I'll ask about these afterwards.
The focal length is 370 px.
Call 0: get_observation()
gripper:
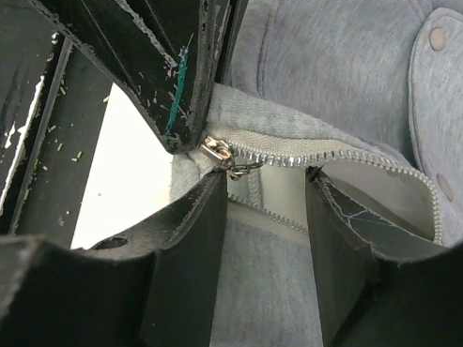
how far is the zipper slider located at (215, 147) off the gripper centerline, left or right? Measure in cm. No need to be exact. left by 2
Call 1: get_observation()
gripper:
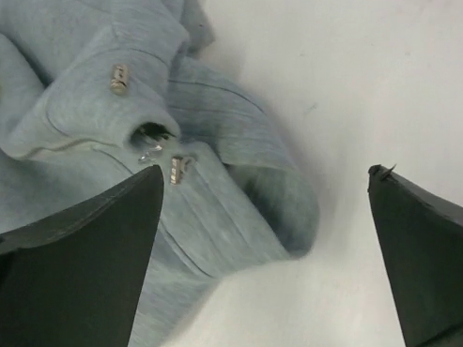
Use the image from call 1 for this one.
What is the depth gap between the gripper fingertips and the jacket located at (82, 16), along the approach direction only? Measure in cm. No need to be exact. 19
